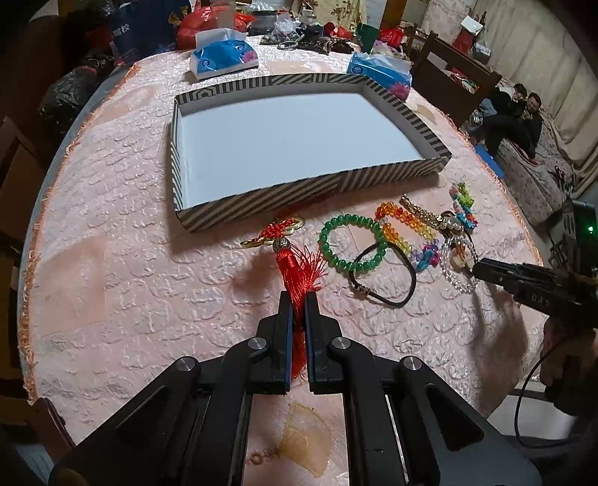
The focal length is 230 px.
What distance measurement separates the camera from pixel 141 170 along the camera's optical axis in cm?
22.8

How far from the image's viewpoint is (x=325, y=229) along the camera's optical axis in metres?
0.207

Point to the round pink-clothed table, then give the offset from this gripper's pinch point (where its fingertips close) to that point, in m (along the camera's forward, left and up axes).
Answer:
[112, 262], offset (0.044, 0.181, 0.018)

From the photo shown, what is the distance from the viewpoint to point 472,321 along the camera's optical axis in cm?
18.1

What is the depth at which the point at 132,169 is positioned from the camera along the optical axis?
22.7cm

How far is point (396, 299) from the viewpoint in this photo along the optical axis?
0.188 meters

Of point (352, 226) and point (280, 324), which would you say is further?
point (352, 226)

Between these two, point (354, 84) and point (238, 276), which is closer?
point (238, 276)

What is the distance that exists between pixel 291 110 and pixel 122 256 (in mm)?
287

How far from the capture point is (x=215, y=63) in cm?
33.0

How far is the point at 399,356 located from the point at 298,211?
0.527 ft

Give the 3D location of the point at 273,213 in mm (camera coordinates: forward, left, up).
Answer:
(213, 21, 29)

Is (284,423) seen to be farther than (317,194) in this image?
No

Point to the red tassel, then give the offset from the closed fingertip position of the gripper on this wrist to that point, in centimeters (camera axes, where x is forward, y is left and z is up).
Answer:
(297, 271), offset (0.2, -0.1, 1.9)

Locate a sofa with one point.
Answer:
(541, 181)

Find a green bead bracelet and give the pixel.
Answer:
[351,243]

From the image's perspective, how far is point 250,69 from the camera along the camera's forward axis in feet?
1.212

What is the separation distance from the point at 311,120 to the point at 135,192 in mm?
243

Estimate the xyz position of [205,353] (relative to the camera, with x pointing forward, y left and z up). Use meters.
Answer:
(0.154, 0.069, -0.084)

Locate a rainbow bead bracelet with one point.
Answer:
[406,228]

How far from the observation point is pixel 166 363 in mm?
145

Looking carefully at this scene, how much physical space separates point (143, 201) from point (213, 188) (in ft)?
0.272

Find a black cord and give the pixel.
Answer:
[385, 277]
